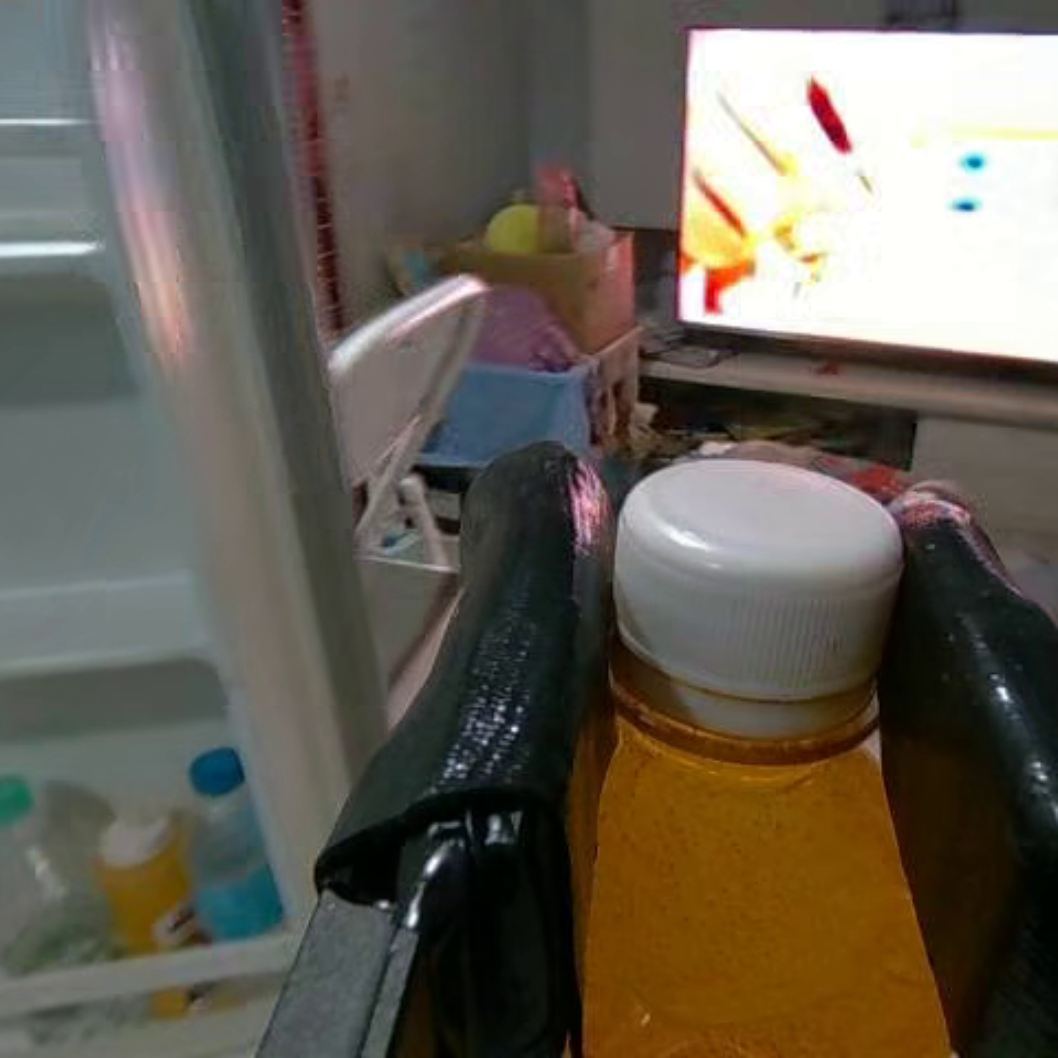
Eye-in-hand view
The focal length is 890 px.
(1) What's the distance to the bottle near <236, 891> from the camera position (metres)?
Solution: 0.559 m
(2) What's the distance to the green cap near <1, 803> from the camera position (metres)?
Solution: 0.520 m
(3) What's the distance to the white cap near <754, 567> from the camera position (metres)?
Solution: 0.077 m
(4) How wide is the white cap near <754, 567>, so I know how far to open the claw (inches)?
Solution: 1.0 in
